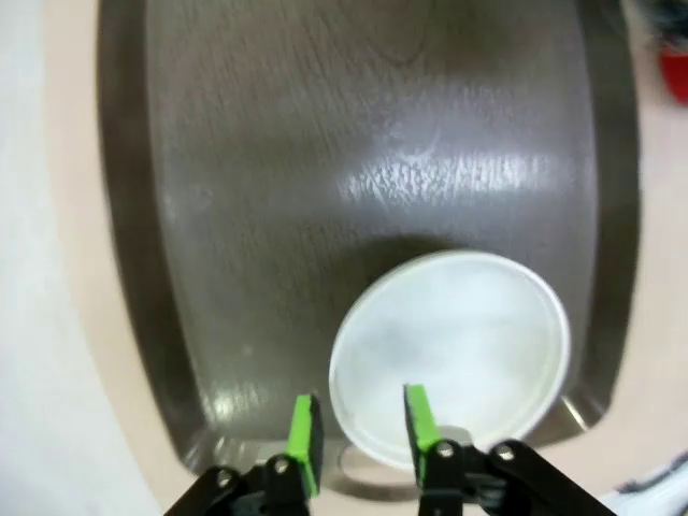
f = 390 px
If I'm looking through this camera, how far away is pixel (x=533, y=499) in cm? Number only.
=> 7.1
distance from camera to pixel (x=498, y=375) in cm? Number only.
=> 19.5
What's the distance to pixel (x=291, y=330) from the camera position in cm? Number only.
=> 20.8
